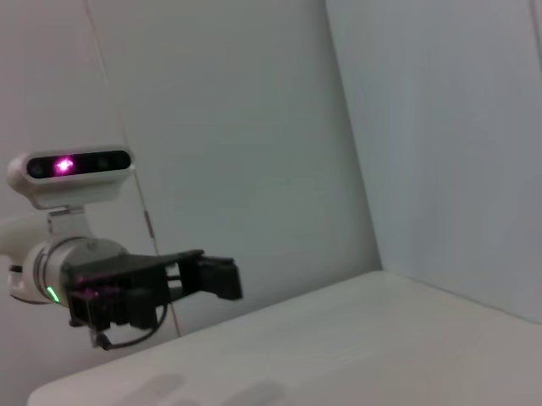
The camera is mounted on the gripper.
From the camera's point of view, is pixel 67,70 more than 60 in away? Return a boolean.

false

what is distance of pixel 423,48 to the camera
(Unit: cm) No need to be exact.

approx. 63 cm

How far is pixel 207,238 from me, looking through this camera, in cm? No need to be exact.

approx. 82 cm

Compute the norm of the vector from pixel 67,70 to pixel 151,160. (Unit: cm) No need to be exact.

approx. 17 cm

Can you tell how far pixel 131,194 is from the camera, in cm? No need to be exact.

approx. 78 cm

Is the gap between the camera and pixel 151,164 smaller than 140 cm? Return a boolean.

true

